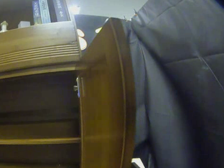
(1) How far is pixel 60,57 from where the picture was taken (inches)? No need to be exact.
Solution: 15 inches.
(2) Camera distance of pixel 93,21 (inches)? No need to be exact.
Solution: 52 inches.
(3) how far away is pixel 6,101 from pixel 127,59
Report lengths in inches. No need to be exact.
Solution: 28 inches.
(4) What's the camera depth reading for pixel 127,59 (inches)? No need to be exact.
Solution: 5 inches.
(5) Compare the depth of pixel 110,64 and pixel 6,101. Which is farther?
Solution: Pixel 6,101.
(6) Could you figure out which of pixel 164,141 and pixel 113,144 is farther away?
Solution: Pixel 164,141.
(7) How long would a straight line from pixel 164,141 to pixel 93,21 be (inches)? No need to be exact.
Solution: 48 inches.
